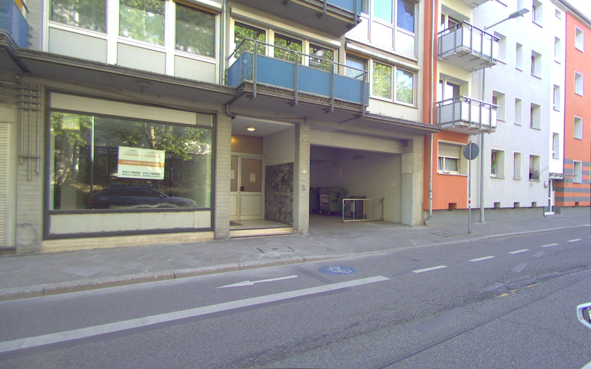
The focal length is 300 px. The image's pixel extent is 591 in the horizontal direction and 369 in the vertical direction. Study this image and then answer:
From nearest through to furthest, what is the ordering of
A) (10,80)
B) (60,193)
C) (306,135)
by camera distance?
1. (10,80)
2. (306,135)
3. (60,193)

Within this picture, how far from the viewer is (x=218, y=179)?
818cm

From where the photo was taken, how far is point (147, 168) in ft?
24.4

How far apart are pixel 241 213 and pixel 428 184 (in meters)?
7.43

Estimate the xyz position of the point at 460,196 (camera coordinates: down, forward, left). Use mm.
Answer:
(420, 13522, -7259)

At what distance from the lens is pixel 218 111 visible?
818 cm

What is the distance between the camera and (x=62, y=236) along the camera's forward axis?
6.58 metres

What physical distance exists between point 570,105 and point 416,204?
1565 centimetres

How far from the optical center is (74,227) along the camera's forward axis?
672cm

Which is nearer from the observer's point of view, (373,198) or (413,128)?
(413,128)

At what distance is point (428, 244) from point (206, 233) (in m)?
6.18

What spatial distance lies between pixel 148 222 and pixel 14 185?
8.50ft

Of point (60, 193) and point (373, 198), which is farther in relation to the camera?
point (373, 198)

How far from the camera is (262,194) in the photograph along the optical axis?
11.5 m

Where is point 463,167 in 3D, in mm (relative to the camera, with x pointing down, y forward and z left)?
(-829, 13733, -7520)

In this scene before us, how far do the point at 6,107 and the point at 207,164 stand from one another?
4298mm

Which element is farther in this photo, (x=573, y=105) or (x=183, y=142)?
(x=573, y=105)

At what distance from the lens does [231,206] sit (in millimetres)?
10947

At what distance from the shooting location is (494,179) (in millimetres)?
14944

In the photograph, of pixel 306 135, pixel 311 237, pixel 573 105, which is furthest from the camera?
pixel 573 105

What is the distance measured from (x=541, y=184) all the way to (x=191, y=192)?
62.3ft

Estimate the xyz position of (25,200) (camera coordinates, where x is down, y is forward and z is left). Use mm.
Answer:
(268, 6189, 5564)

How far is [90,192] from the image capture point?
696 inches
